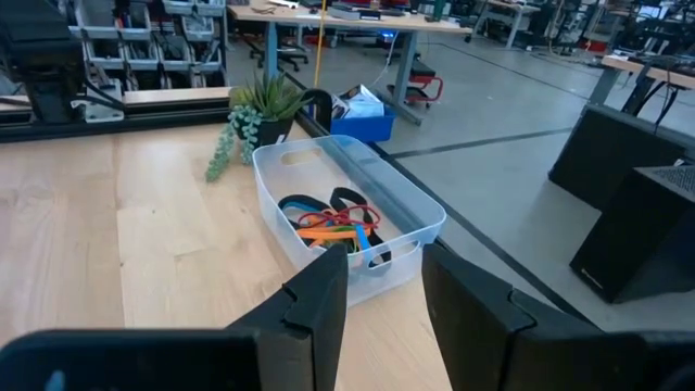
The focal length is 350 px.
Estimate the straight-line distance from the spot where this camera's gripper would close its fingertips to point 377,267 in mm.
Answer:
206

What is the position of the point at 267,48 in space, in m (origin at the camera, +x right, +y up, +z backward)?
(-0.530, 0.964, -2.265)

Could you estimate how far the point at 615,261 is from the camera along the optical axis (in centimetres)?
145.6

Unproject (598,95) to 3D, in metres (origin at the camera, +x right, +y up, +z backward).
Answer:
(1.528, 0.628, -2.136)

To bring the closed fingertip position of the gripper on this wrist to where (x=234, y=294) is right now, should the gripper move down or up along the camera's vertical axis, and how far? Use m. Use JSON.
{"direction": "down", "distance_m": 0.072}

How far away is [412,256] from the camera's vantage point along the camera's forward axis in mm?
331

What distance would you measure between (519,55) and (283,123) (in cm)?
614.0

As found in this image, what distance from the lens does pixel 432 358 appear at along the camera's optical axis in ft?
0.97

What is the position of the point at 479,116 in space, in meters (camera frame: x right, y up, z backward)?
(1.197, 0.744, -3.237)

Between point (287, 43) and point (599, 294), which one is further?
point (287, 43)

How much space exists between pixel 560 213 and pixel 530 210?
188 mm

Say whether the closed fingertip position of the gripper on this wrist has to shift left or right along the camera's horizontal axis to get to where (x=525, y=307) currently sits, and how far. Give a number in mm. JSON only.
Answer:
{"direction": "right", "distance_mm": 22}

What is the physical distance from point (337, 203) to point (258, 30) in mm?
3797

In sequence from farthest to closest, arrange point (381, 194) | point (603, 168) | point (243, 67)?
point (243, 67)
point (603, 168)
point (381, 194)

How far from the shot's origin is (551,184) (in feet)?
7.64

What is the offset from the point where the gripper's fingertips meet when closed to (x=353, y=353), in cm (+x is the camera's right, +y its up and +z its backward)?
(-0.7, -11.1, -18.3)

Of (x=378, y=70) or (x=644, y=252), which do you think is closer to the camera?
(x=644, y=252)

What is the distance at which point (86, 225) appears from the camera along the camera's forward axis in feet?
1.24

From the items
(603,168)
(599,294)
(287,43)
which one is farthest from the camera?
(287,43)

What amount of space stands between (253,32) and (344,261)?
4.11m

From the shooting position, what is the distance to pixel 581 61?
18.703 feet

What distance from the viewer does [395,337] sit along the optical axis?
0.31m

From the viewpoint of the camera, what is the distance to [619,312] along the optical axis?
1.47m

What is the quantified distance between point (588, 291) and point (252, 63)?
330.5cm

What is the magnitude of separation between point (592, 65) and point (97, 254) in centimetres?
702.8

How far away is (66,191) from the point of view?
1.373 ft

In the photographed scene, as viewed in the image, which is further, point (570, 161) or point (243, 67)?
point (243, 67)
